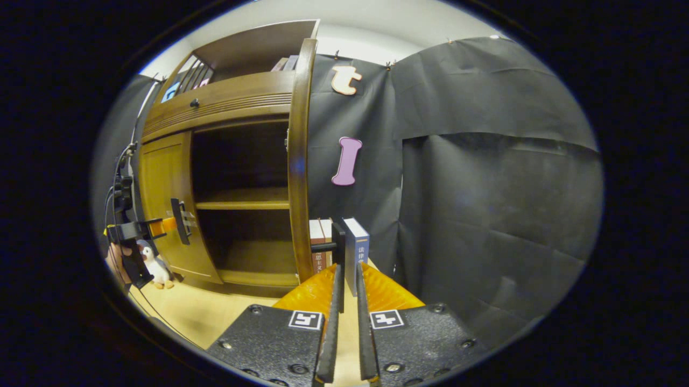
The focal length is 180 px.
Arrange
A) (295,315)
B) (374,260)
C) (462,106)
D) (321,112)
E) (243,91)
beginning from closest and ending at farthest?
(295,315) → (243,91) → (462,106) → (321,112) → (374,260)

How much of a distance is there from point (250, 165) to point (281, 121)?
366 mm

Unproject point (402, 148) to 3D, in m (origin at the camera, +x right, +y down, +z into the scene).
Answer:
(0.373, -0.367, 1.058)

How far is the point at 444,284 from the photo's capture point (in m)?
0.633

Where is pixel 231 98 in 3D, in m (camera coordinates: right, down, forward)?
(-0.270, -0.265, 0.274)

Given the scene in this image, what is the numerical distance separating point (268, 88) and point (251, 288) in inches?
28.28

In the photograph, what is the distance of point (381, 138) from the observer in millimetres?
1033

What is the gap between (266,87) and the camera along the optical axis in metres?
0.292

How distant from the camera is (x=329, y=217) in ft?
3.495

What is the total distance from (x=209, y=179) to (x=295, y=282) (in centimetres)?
58.2

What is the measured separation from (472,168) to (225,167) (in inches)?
38.15

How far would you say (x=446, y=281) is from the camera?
2.054 ft

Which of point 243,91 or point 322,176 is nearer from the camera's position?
point 243,91

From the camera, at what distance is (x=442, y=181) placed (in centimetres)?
67.3

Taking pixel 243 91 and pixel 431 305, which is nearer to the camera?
pixel 431 305

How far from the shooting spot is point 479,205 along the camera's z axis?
0.498 meters

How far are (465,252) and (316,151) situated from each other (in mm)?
942

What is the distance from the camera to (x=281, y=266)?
21.04 inches

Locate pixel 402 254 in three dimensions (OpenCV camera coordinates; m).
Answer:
(0.384, 0.435, 1.064)

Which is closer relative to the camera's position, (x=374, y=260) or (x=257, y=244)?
(x=257, y=244)

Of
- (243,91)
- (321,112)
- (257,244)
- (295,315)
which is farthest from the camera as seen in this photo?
(321,112)

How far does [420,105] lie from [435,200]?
573mm

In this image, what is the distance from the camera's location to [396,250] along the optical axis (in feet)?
3.880
